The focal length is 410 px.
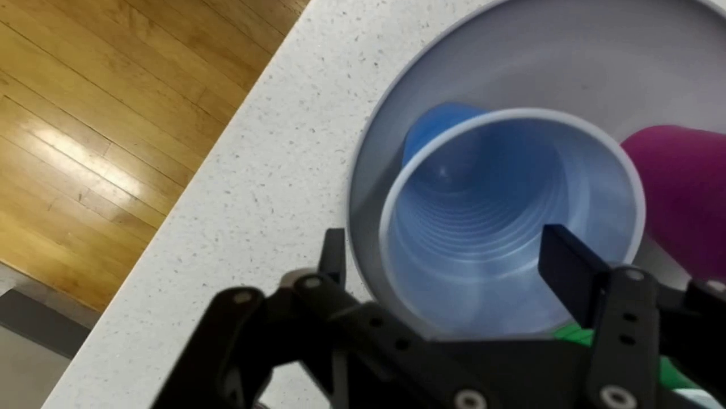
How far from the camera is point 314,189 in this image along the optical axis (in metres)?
0.272

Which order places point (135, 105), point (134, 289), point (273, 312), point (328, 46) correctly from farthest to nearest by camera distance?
point (135, 105)
point (134, 289)
point (328, 46)
point (273, 312)

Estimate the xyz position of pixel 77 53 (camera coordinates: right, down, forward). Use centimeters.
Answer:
(-73.1, -37.1, 104.9)

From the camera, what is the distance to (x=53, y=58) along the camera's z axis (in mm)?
1054

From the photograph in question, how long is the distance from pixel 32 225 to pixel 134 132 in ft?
1.550

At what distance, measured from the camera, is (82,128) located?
44.50 inches

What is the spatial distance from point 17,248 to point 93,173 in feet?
1.284

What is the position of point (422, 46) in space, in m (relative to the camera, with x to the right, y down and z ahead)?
(0.031, -0.087, 0.235)

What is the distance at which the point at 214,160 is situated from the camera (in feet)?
0.865

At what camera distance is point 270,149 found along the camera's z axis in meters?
0.260

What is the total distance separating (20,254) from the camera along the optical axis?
1.296 metres

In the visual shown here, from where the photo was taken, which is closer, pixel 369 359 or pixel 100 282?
pixel 369 359

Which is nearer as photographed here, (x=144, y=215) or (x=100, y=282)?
(x=144, y=215)

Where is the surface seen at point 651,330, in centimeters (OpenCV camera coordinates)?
(5.9, 2.7, 8.6)

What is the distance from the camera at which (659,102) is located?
0.796ft

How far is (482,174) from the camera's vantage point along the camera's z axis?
249 mm

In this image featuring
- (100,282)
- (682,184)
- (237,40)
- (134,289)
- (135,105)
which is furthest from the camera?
(100,282)

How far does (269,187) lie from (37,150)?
1239 millimetres

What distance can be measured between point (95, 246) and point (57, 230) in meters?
0.115

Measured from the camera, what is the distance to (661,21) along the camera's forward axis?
22.1cm

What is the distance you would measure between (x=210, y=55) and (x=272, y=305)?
108.3 cm

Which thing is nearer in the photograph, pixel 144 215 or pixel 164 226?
pixel 164 226
